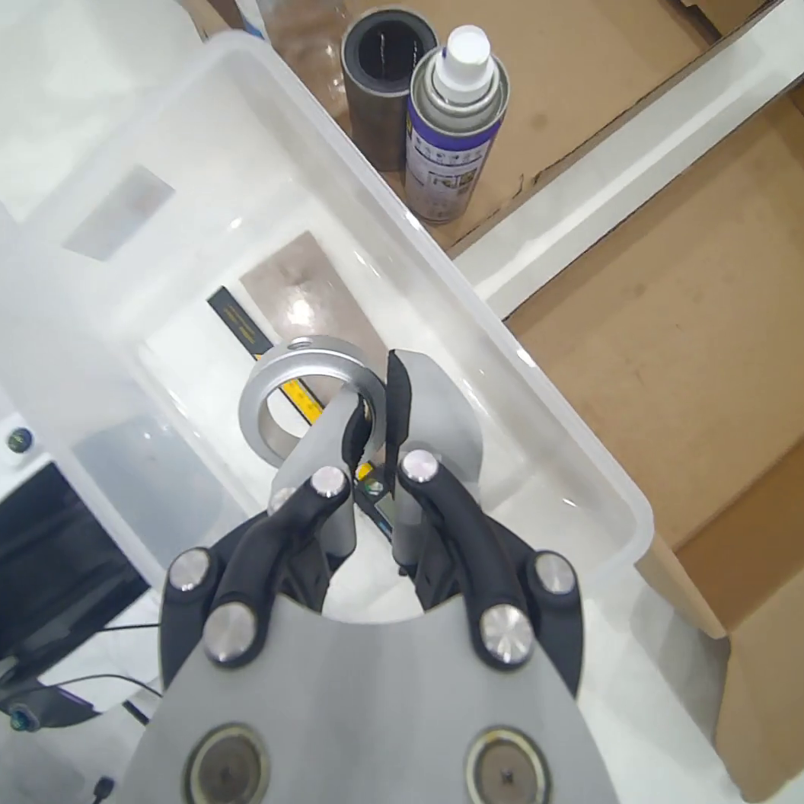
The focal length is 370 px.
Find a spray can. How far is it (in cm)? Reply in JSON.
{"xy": [459, 84], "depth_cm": 14.0}
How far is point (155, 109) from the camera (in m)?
0.15
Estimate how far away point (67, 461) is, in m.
0.16
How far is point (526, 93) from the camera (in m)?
0.24
